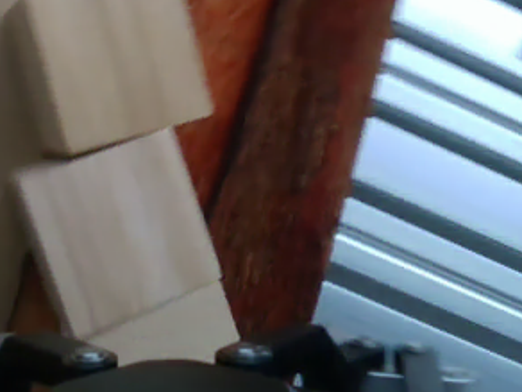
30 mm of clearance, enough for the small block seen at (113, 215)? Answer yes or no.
No.

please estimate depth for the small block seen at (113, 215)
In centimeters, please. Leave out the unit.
26.6

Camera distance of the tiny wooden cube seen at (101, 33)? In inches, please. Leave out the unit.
10.5

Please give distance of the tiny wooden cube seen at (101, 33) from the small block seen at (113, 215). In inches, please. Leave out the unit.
2.4

